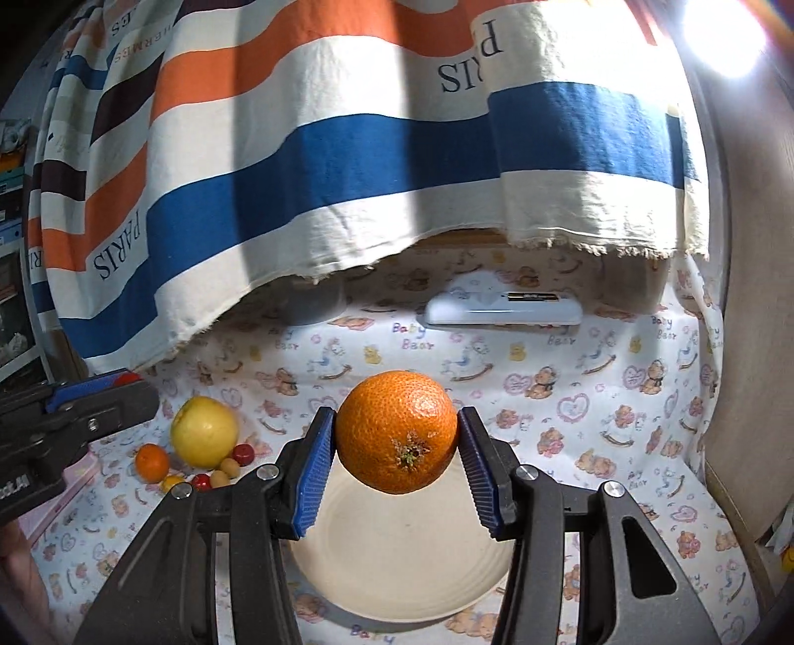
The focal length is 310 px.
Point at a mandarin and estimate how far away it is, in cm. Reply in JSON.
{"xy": [395, 430], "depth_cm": 9.9}
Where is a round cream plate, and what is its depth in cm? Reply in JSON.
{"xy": [417, 556], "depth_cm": 18.9}
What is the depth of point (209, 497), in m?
0.066
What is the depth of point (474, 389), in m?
0.278
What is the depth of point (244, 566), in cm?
4.3
